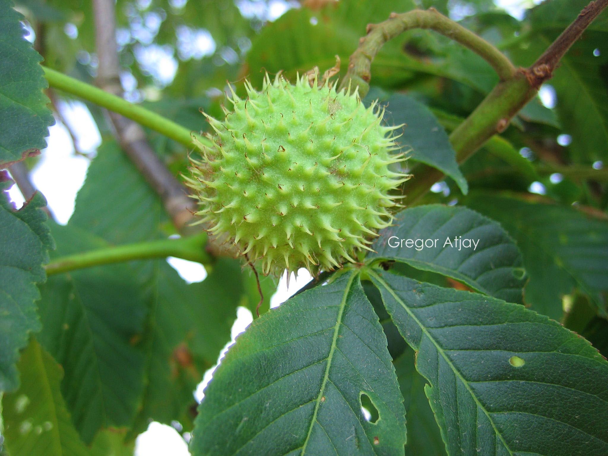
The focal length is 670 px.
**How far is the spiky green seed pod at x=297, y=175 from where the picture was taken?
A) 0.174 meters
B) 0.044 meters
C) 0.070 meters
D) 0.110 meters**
A

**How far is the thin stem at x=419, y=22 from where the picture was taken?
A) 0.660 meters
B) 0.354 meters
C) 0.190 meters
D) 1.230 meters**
C

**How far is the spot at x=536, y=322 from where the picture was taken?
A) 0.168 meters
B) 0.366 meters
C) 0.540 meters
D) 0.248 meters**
A

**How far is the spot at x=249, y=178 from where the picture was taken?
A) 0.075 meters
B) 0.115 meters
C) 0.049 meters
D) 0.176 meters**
D

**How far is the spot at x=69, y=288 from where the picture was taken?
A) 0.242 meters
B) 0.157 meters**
A

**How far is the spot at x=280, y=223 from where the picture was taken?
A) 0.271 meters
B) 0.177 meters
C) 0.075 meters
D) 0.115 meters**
B

